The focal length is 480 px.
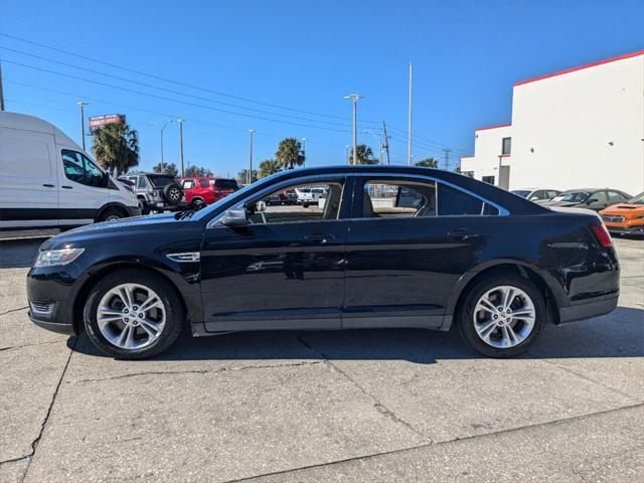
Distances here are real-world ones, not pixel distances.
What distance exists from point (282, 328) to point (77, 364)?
168 centimetres

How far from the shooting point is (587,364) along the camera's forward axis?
4035mm

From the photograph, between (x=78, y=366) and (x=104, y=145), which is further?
(x=104, y=145)

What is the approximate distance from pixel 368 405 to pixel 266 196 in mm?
1926

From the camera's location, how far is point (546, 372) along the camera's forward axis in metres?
3.84

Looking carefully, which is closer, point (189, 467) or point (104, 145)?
point (189, 467)

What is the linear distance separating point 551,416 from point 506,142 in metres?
42.0

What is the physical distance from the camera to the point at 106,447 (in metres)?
2.71

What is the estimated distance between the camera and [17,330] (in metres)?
4.77

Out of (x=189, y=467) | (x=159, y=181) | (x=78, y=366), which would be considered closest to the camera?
(x=189, y=467)

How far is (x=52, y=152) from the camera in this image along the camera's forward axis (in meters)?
10.1

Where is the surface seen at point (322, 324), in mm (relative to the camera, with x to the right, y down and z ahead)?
(4, 690, 3979)

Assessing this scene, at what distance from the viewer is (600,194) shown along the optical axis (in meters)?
17.2

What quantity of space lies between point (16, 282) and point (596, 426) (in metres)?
7.35

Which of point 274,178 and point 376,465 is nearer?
point 376,465

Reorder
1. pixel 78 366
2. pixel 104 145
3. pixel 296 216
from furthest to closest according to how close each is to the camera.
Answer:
pixel 104 145 → pixel 296 216 → pixel 78 366

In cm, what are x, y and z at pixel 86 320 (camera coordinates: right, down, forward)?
(-191, 64, 387)

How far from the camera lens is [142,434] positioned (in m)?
2.86

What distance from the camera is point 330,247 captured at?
155 inches

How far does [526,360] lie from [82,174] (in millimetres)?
9994

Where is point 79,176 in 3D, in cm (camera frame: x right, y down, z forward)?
(-537, -144, 1063)

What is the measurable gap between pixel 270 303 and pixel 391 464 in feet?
5.60

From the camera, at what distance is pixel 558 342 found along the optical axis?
4582mm
